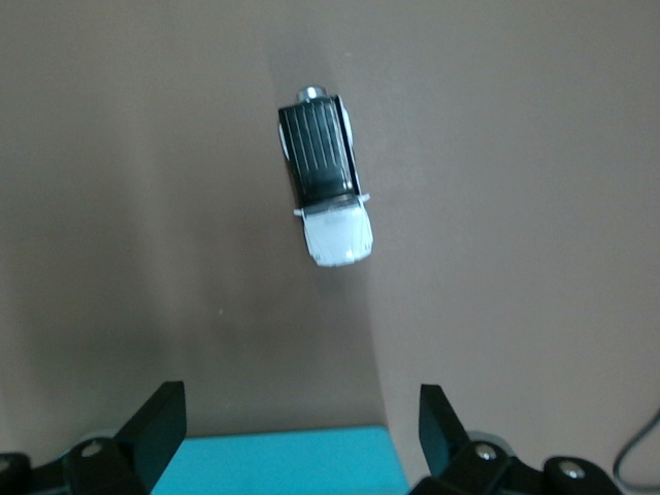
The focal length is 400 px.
camera depth of pixel (590, 441): 36.6 cm
depth reading for pixel (469, 117): 31.8 cm
camera range to pixel (437, 415): 12.3 cm
direct distance pixel (526, 311)–pixel (437, 415): 26.0 cm
distance from camera to pixel (526, 311): 34.5 cm
